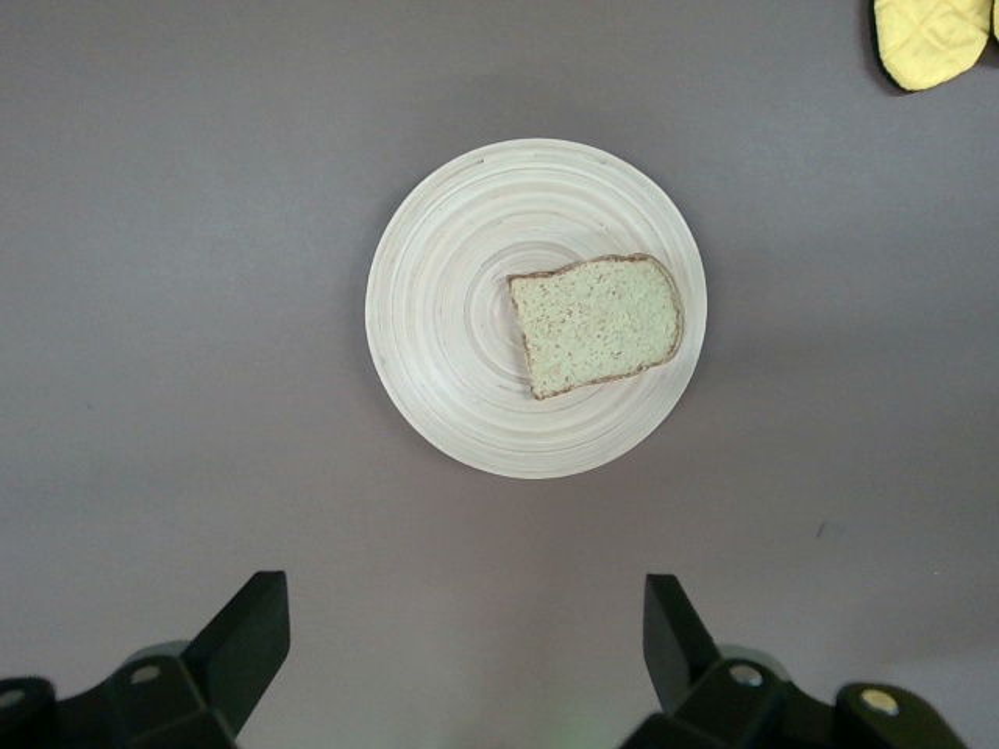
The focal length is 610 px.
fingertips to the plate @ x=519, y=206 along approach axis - 0.387m
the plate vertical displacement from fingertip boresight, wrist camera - up 0.183m
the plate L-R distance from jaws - right 0.022m
